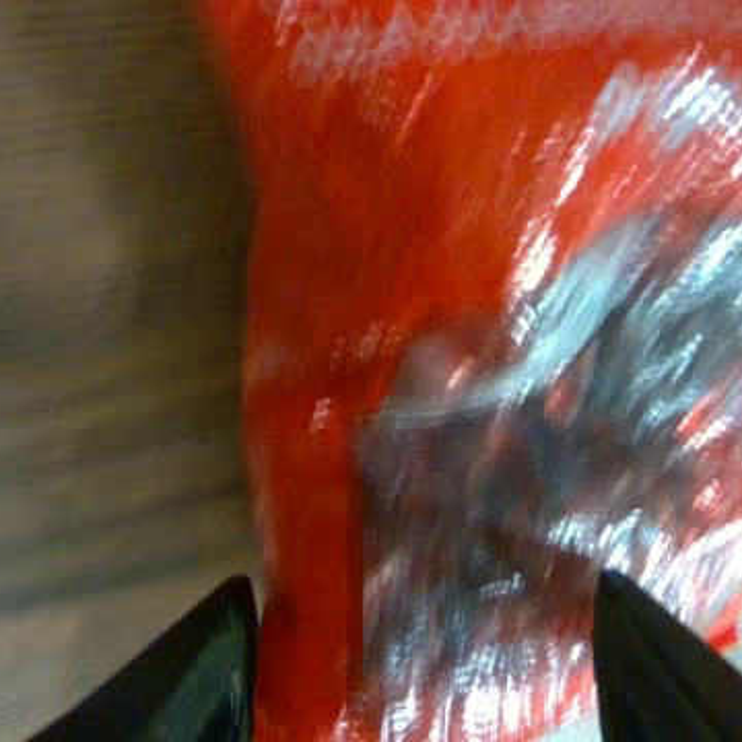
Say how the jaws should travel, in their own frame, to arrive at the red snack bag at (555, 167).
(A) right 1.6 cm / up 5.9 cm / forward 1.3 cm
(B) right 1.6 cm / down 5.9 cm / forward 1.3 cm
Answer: (A)
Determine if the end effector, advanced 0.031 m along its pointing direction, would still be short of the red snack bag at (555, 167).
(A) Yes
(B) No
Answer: (B)
